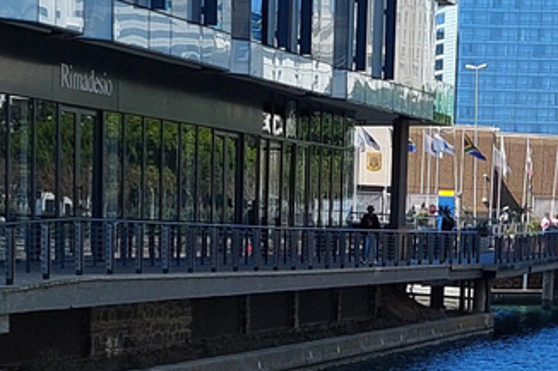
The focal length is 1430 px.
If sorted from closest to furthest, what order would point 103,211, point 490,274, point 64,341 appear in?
point 64,341, point 103,211, point 490,274

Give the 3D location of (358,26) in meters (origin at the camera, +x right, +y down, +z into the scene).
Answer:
(2.52, -5.06, 45.17)

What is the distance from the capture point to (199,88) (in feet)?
127

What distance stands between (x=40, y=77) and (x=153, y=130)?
6.29m

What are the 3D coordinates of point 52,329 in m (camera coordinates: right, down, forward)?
(-4.19, 2.65, 27.21)

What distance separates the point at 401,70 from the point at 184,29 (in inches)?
692

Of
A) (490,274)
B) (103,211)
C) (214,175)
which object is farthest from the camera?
(490,274)

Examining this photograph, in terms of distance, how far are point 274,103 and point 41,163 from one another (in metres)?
13.8

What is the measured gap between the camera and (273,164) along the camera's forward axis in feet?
148

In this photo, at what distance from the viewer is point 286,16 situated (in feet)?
129

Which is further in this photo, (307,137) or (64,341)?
(307,137)

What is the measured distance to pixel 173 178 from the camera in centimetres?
3800

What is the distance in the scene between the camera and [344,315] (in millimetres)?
42309

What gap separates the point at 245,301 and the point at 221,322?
1033 mm

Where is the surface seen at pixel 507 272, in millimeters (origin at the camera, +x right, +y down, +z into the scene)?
(8089, 3109, 50311)

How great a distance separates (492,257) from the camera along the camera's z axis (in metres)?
49.3

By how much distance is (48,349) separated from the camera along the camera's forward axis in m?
27.1

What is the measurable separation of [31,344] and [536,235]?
108 feet

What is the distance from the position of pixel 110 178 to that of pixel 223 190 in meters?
7.23

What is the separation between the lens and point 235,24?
1450 inches

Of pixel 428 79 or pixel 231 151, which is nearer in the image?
pixel 231 151

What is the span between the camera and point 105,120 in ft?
111

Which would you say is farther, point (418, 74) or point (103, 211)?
point (418, 74)
